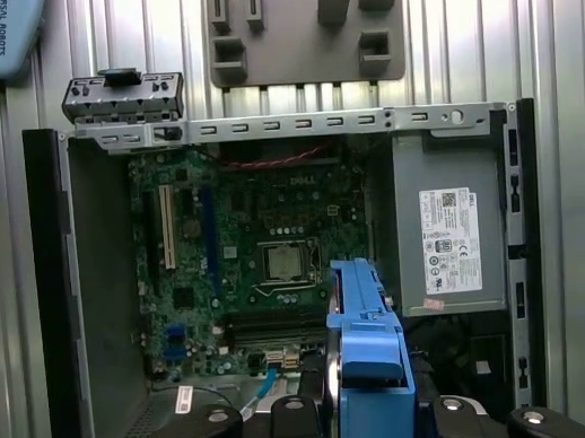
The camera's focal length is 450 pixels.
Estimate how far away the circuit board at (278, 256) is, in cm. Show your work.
Physical size ≈ 24.4 cm
Edges: (137, 266), (369, 250)
Size in pixels = sqrt((369 - 137)^2 + (266 - 250)^2) = 233 px
Distance = focal length * physical size / size in pixels = 450 * 24.4 / 233 = 47.1 cm
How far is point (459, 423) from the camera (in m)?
0.101
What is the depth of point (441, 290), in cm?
33.3
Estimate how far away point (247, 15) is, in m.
0.448
